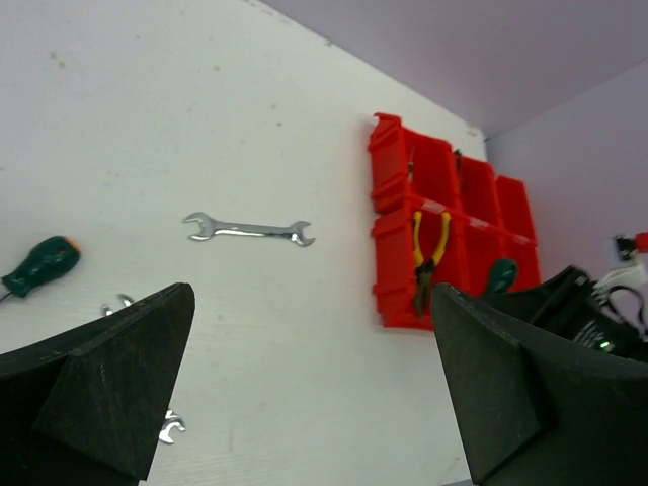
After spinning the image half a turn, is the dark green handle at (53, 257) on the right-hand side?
Yes
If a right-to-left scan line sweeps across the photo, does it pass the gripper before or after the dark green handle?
Before
